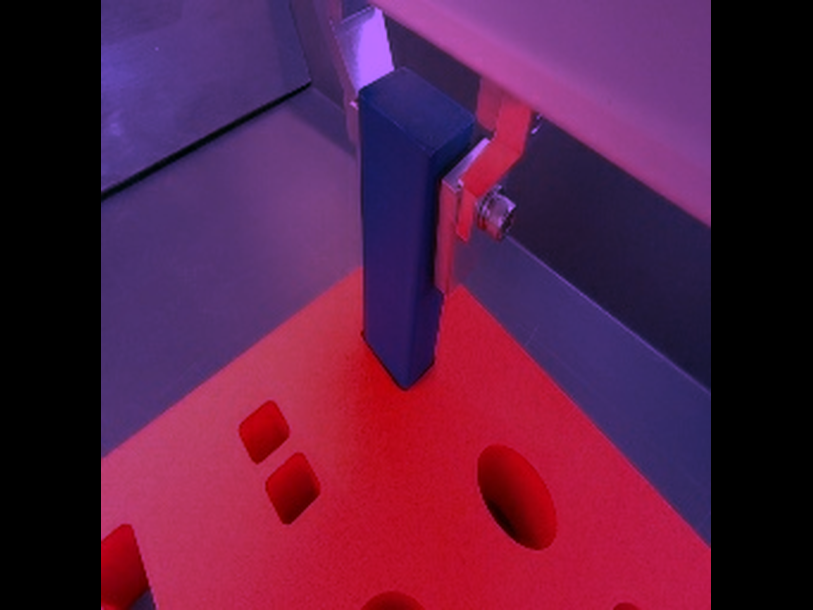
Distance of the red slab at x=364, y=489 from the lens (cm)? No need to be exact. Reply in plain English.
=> From the lens, the red slab at x=364, y=489 is about 16 centimetres away.
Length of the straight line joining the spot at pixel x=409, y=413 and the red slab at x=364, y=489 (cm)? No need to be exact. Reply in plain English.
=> The spot at pixel x=409, y=413 and the red slab at x=364, y=489 are 3 centimetres apart.
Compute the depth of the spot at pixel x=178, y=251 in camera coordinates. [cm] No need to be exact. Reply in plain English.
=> From where the picture was taken, the spot at pixel x=178, y=251 is about 29 centimetres away.
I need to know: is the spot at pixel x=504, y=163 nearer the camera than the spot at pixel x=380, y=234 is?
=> Yes.
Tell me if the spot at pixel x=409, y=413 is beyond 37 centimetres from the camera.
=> No.
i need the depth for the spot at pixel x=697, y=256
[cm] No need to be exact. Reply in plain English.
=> Along the camera's viewing axis, the spot at pixel x=697, y=256 is 23 centimetres out.
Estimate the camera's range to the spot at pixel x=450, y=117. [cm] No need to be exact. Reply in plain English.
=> The distance from the camera to the spot at pixel x=450, y=117 is 11 centimetres.
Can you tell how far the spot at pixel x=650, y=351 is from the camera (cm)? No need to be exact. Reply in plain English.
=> Along the camera's viewing axis, the spot at pixel x=650, y=351 is 26 centimetres out.
